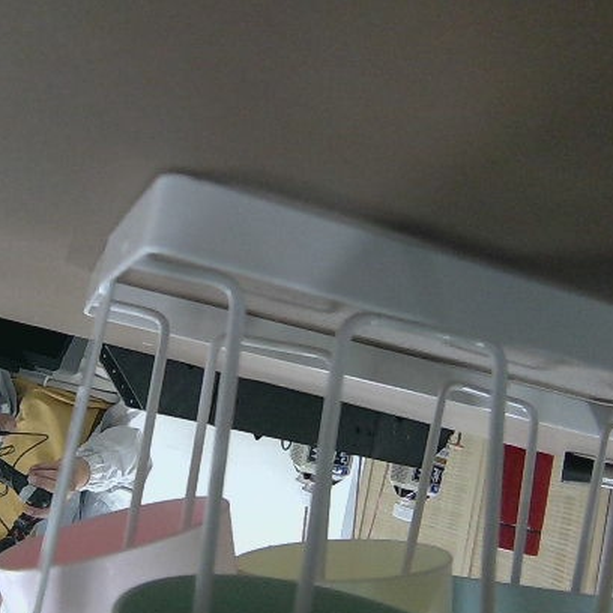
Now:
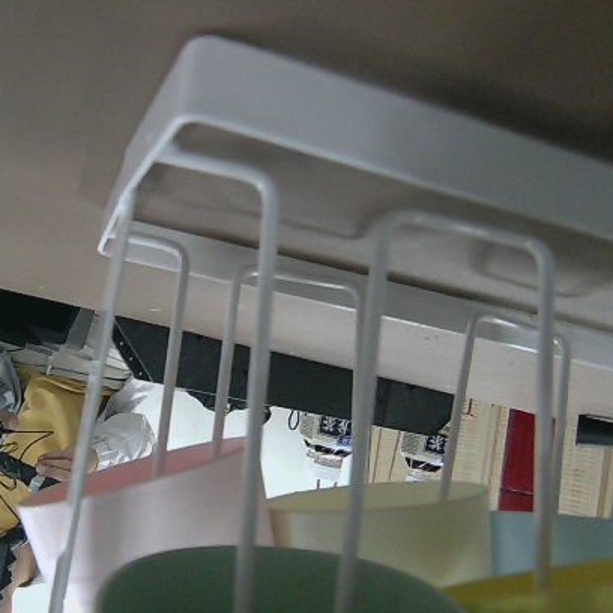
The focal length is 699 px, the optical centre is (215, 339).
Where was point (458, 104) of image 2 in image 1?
[405, 235]
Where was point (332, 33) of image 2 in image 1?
[285, 182]
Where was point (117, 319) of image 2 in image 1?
[109, 347]
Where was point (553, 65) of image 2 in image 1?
[484, 219]
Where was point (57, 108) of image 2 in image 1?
[43, 204]
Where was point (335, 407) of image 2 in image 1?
hidden
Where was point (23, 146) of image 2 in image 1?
[12, 225]
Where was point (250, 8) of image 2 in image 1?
[209, 160]
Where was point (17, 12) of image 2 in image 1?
[2, 142]
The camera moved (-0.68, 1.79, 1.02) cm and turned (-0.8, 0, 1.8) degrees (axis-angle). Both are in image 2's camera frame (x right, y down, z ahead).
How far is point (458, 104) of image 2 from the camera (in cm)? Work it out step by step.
Match in image 1: (405, 235)
Lens distortion: small
Corrected for the turn = (405, 235) rotated by (0.8, 0, -1.8) degrees = (402, 219)
Disparity in y = 219 - 104 = 115 px
Pixels from centre = 219 - 339 = -120 px
Depth = (focal length * move down - pixels from centre * move ahead) / disparity = (699 * 1.79 - (-120) * 1.02) / 115 = (1251.21 - (-122.4)) / 115 = 1373.61 / 115 = 11.9 cm
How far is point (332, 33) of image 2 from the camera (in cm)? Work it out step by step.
Match in image 1: (285, 182)
Lens distortion: small
Corrected for the turn = (285, 182) rotated by (0.8, 0, -1.8) degrees = (280, 170)
Disparity in y = 170 - 33 = 137 px
Pixels from centre = 170 - 339 = -169 px
Depth = (focal length * move down - pixels from centre * move ahead) / disparity = (699 * 1.79 - (-169) * 1.02) / 137 = (1251.21 - (-172.38)) / 137 = 1423.59 / 137 = 10.4 cm
